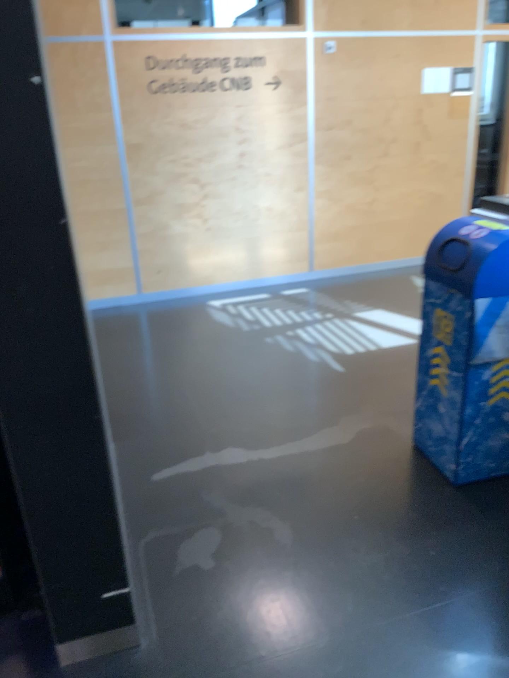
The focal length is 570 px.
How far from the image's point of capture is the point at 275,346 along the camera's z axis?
3.94 metres

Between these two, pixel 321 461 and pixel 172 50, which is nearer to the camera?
pixel 321 461

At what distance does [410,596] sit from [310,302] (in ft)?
10.6

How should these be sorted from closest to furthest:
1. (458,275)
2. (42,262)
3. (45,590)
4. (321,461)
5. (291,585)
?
(42,262) < (45,590) < (291,585) < (458,275) < (321,461)

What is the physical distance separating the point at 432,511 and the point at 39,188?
6.27 feet

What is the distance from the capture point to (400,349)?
385cm

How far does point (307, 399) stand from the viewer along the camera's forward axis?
324 cm

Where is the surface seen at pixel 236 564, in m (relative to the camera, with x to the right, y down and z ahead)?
(-0.06, 0.85, 2.10)

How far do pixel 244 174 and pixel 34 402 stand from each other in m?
3.85

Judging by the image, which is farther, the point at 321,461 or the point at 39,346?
the point at 321,461

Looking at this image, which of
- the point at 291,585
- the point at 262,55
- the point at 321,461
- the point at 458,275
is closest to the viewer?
the point at 291,585

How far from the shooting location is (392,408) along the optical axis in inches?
122

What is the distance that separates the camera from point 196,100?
182 inches

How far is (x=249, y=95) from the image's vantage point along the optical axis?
15.5 ft

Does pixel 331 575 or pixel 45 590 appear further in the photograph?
pixel 331 575

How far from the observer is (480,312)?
7.19 ft

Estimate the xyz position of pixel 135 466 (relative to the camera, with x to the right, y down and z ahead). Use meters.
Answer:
(-0.56, 0.64, 2.71)

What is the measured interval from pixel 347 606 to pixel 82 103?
156 inches

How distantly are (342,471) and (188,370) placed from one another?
4.58ft

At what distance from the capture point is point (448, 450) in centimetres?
244

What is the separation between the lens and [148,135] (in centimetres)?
461

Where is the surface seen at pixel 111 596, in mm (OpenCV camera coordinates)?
(-428, 797, 1722)

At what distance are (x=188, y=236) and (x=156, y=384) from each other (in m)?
1.88
